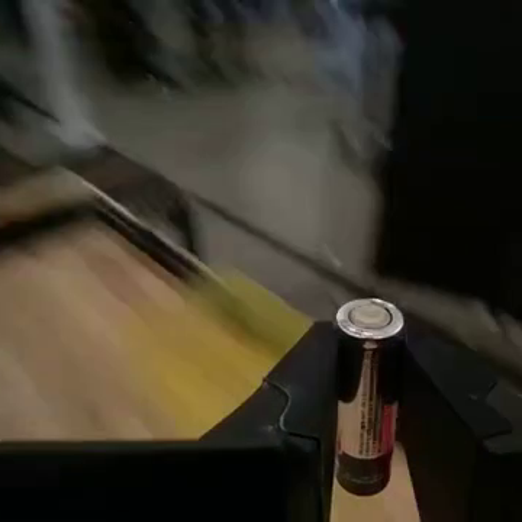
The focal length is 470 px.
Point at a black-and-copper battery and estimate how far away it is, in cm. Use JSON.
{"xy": [370, 324], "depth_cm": 9.8}
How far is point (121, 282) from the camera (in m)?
0.549
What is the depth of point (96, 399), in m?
0.407
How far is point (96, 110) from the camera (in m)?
3.780
